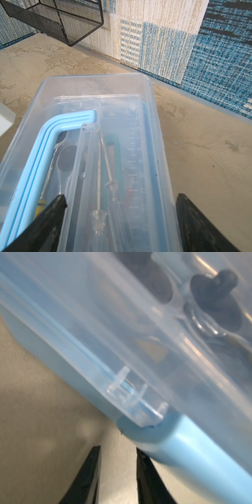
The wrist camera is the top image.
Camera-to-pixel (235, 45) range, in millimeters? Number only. 266
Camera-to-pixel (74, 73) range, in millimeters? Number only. 397
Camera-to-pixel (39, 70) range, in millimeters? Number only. 410
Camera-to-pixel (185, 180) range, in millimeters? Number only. 229
